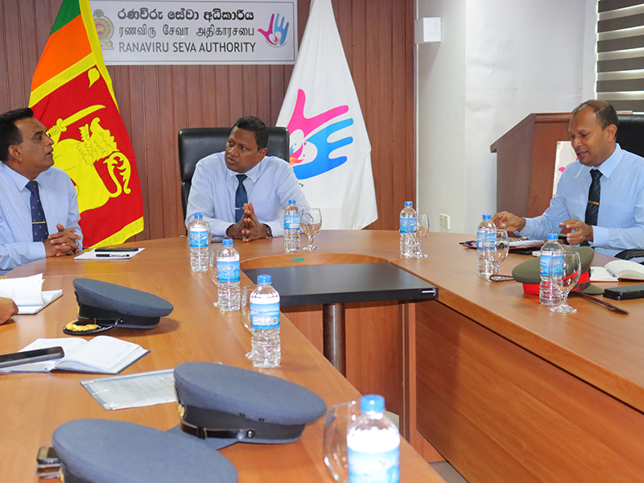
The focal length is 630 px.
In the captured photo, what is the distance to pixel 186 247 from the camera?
2690 millimetres

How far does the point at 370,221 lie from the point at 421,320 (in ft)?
7.69

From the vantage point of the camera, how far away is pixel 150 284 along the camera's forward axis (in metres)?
1.97

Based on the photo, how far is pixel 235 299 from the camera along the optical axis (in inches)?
66.6

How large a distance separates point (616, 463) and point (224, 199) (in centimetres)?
233

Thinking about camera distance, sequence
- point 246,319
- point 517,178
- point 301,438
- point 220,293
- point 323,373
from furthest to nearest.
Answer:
point 517,178 > point 220,293 > point 246,319 > point 323,373 > point 301,438

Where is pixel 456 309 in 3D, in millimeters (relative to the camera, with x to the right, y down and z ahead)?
(374, 190, 1778)

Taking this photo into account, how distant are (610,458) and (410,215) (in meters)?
1.20

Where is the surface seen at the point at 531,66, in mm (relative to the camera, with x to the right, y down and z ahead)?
(1332, -1112, 4059)

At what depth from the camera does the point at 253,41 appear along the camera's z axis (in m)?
4.31

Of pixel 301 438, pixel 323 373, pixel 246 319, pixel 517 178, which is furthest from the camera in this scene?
pixel 517 178

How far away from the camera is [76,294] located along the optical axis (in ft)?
5.03

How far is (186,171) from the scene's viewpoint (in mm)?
3186

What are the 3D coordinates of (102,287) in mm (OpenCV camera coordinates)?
(-534, 113, 1535)

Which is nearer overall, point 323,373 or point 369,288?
point 323,373

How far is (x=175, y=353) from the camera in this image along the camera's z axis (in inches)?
52.2

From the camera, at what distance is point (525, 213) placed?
3604 millimetres

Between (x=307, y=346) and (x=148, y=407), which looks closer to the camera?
(x=148, y=407)

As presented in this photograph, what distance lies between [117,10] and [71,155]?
1.01m

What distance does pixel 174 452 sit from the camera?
76 centimetres

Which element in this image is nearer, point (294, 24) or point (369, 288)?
point (369, 288)

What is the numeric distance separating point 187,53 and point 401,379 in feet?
9.31

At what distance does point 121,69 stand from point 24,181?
1693 millimetres
